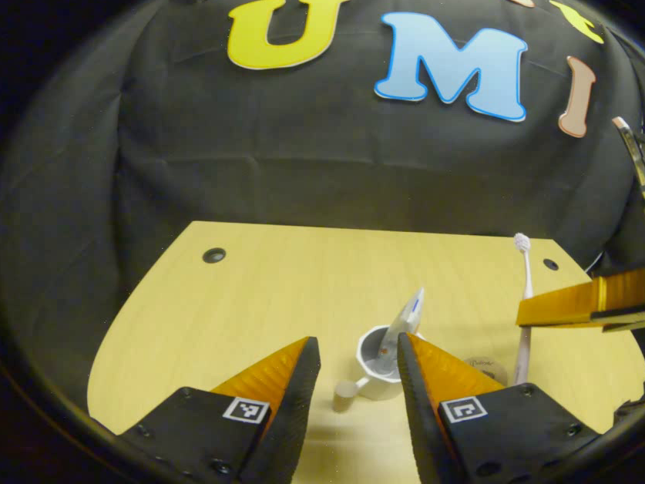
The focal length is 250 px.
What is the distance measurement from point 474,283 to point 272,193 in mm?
568

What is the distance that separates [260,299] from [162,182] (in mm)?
583

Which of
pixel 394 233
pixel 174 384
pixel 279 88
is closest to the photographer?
pixel 174 384

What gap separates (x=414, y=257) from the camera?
21.75 inches

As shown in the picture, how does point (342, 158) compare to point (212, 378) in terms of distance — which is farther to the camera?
point (342, 158)

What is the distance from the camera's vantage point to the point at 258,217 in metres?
0.71

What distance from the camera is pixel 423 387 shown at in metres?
0.08

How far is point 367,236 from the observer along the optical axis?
639mm

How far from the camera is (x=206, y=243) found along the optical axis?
1.973ft

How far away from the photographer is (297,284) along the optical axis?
0.47 metres

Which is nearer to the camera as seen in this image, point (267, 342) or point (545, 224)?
point (267, 342)

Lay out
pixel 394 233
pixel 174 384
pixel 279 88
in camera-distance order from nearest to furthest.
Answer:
pixel 174 384 < pixel 279 88 < pixel 394 233

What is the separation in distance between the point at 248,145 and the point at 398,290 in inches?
21.11

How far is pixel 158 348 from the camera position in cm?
30.7

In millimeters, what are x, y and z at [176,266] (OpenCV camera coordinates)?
(-347, 66, 509)

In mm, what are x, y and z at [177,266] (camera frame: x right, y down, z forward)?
(-344, 66, 509)

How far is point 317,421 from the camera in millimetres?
232

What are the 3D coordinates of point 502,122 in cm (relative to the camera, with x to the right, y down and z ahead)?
(42.1, -32.9, 40.9)

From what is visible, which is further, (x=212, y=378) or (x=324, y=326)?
(x=324, y=326)

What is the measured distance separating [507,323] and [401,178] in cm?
45.3

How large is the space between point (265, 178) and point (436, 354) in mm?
621

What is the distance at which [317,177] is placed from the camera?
0.61 metres

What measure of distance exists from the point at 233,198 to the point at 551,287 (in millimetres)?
881
